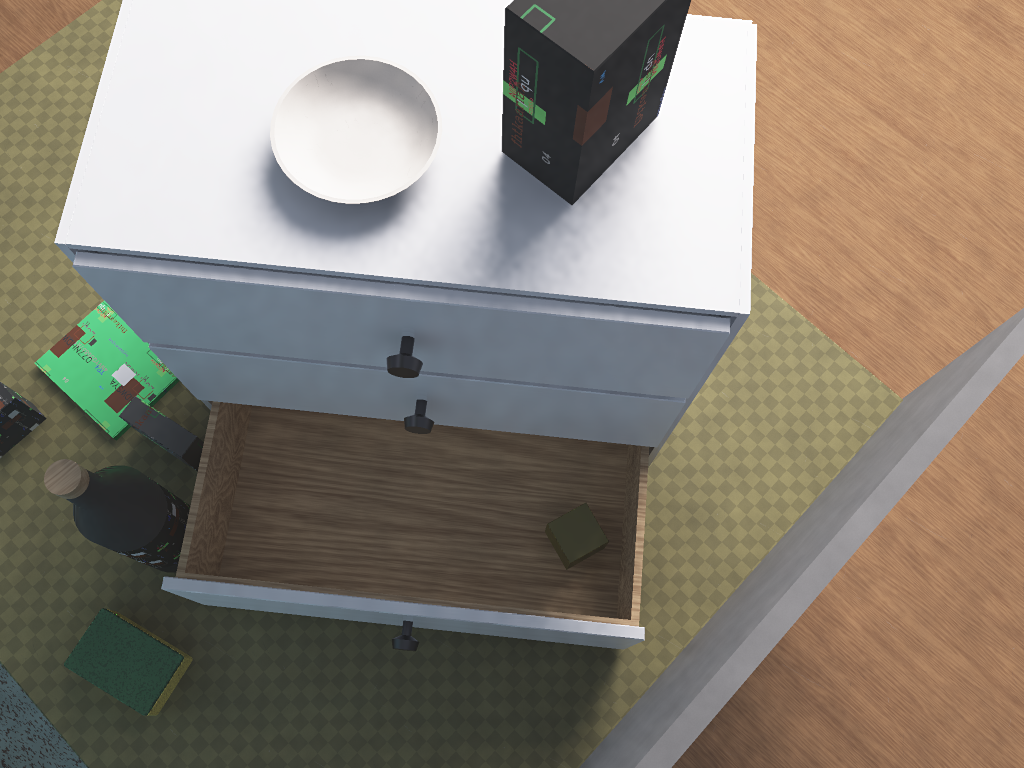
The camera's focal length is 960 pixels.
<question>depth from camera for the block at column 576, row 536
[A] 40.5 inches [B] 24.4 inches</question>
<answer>[A]</answer>
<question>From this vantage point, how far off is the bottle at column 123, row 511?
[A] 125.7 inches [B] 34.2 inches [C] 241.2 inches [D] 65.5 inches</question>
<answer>[B]</answer>
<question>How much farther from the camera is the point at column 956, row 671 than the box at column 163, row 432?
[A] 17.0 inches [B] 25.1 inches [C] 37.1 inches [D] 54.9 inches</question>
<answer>[B]</answer>
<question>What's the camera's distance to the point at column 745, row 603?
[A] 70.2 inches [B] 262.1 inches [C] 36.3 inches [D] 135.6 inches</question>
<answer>[C]</answer>
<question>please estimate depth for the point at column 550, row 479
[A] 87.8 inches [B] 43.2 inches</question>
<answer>[B]</answer>
